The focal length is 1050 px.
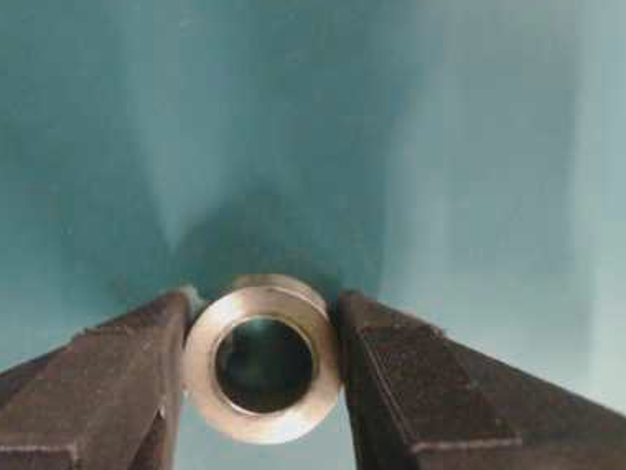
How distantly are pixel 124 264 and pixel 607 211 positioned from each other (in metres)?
0.074

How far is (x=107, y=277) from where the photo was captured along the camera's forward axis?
159mm

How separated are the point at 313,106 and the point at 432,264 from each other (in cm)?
3.0

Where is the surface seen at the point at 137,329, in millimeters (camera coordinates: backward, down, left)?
(-129, 12, 22)

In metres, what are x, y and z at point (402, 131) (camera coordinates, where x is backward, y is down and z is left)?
(-0.158, -0.016, -0.013)

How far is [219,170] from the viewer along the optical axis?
0.518ft

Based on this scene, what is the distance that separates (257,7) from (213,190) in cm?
2.8

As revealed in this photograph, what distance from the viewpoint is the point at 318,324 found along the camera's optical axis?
0.535ft

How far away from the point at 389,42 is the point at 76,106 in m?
0.047

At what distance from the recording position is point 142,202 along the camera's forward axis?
158mm

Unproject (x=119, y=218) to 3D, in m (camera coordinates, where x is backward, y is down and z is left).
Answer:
(-0.158, -0.002, 0.029)

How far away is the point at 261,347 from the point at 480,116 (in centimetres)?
5.1

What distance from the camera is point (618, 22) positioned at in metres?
0.157

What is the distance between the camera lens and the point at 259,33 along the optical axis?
15.4 cm

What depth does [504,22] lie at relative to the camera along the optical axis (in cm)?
15.6

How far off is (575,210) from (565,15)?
2.9cm

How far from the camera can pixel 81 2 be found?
152 millimetres

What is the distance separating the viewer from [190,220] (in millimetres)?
159
